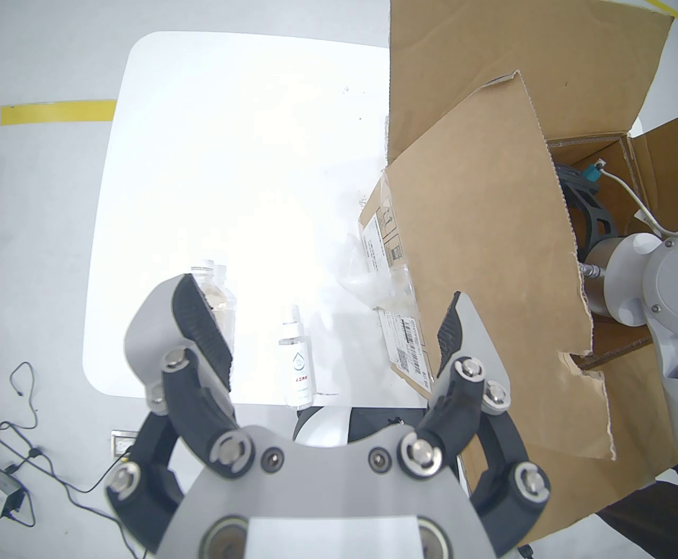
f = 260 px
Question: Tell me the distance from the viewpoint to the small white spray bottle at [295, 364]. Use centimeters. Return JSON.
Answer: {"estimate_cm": 33.6}

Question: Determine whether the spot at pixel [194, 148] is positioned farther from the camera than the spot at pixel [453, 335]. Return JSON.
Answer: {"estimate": true}

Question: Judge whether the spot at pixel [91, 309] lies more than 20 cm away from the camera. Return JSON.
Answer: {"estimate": true}

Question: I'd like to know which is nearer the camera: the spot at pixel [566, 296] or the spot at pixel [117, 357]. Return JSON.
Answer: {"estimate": "spot at pixel [566, 296]"}

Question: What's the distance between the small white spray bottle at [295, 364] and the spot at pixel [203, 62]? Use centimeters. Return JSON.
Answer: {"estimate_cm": 50.4}

